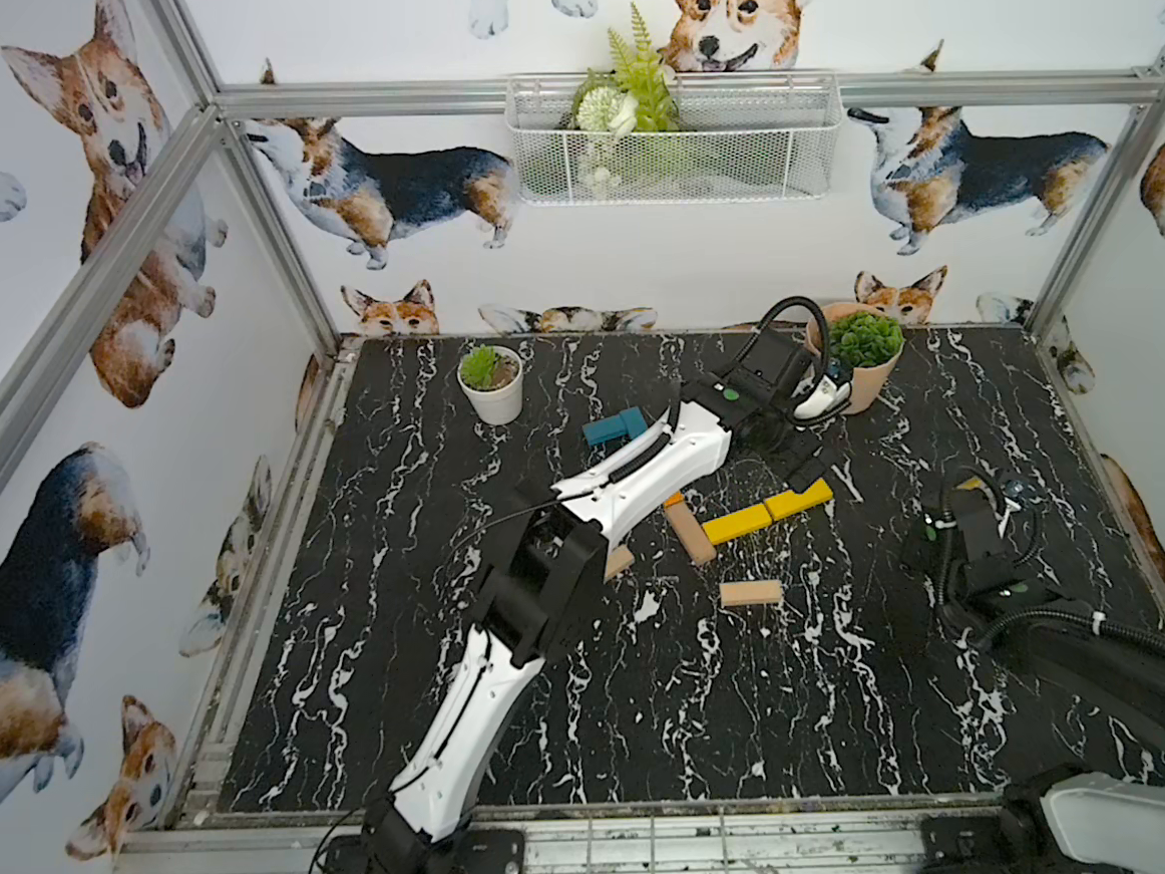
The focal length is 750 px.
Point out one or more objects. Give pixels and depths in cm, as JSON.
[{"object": "white small plant pot", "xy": [492, 379], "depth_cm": 106.7}, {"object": "small green plant", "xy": [479, 363], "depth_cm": 105.3}]
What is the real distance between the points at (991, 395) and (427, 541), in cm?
86.2
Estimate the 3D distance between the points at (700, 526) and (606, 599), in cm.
15.8
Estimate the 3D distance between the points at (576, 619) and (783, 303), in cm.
38.9
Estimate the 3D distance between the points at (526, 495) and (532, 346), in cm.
66.7
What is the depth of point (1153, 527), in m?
1.02
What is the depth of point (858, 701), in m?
0.86
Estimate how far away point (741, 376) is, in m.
0.77
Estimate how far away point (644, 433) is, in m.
0.67
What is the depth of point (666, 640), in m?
0.91
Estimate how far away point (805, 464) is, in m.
0.86
